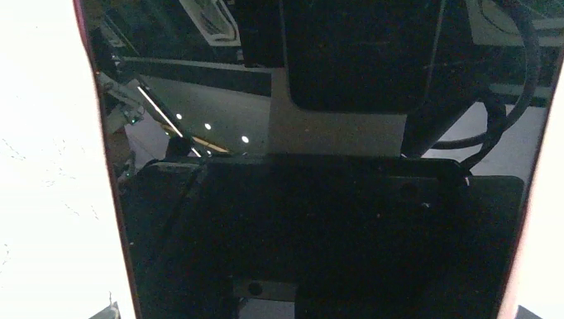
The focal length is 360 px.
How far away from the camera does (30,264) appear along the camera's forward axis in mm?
188

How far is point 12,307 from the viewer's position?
17.9cm

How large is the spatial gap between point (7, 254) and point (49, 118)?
80mm

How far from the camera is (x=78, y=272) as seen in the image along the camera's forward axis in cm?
19.7

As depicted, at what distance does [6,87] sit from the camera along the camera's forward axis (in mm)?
211

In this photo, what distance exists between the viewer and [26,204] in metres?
0.197

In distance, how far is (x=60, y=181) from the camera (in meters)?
0.208

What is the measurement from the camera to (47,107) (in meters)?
0.219

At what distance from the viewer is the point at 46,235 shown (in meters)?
0.196

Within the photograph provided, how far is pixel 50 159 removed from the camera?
0.210 meters

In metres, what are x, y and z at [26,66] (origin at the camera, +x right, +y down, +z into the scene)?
(-0.152, -0.055, 0.220)

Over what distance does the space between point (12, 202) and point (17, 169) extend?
0.018 m

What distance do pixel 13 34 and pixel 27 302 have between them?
156mm

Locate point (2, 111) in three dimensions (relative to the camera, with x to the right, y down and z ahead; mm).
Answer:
(-156, -27, 206)

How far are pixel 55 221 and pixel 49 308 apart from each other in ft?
0.151

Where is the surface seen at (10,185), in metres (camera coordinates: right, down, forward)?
(-0.146, 0.014, 0.196)

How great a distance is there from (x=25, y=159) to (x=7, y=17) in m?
0.090

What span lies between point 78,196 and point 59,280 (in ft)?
0.155
